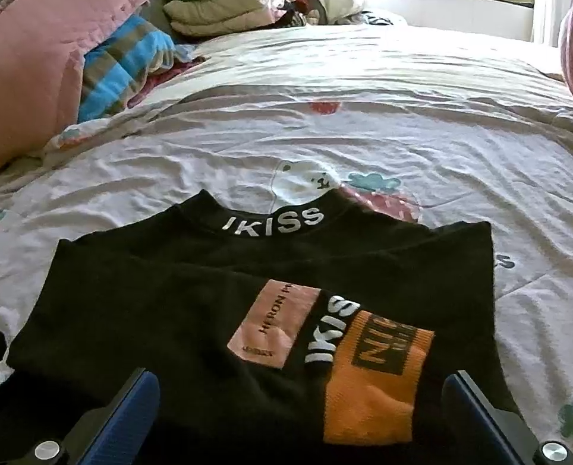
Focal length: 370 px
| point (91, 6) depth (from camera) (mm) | 672 |
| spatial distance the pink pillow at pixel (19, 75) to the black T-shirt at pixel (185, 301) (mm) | 613 |
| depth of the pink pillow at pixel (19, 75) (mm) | 503 |
